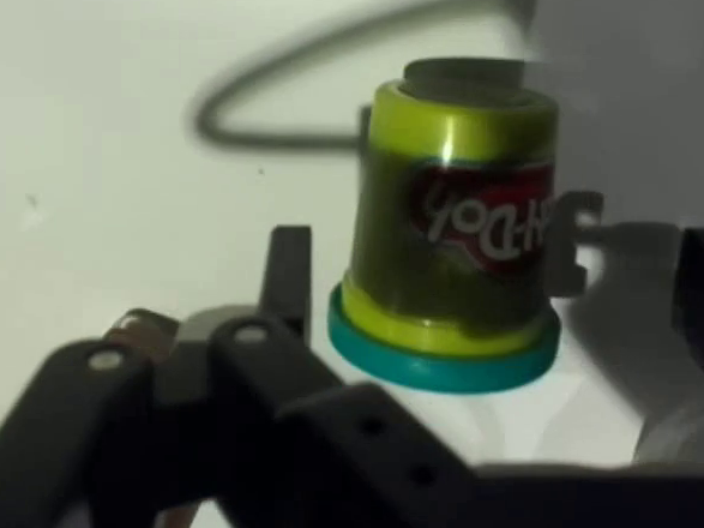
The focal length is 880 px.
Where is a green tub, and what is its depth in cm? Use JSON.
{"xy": [458, 231], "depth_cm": 16.7}
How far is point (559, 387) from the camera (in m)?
0.227
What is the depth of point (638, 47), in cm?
19.0
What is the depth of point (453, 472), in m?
0.088
